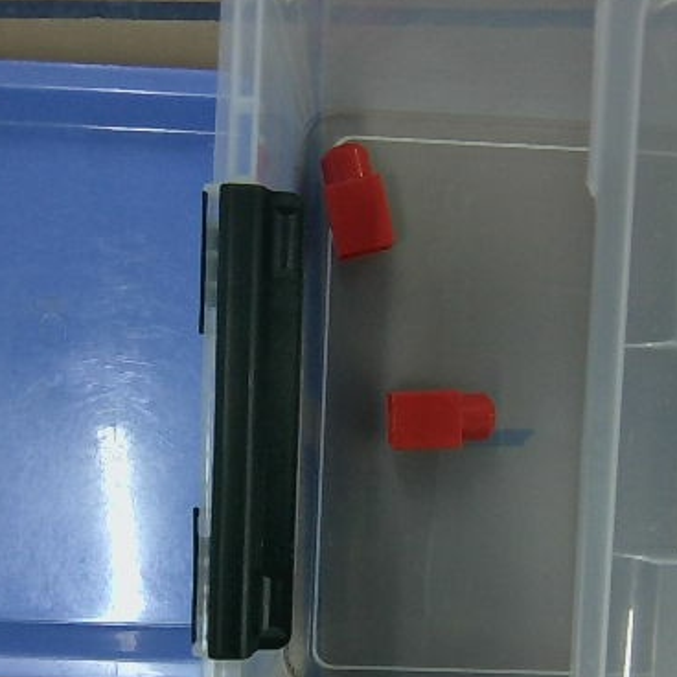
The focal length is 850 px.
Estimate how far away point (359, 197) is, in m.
0.450
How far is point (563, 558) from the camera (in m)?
0.505
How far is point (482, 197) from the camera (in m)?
0.484
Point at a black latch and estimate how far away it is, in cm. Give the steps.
Position in the image: (256, 298)
Edges: (246, 657), (264, 188)
Size in the image = √((264 − 246)² + (657 − 188)²) = 469 px
Physical size ≈ 17.6 cm
Depth = focal length × physical size / size in the image = 850 × 17.6 / 469 = 31.9 cm
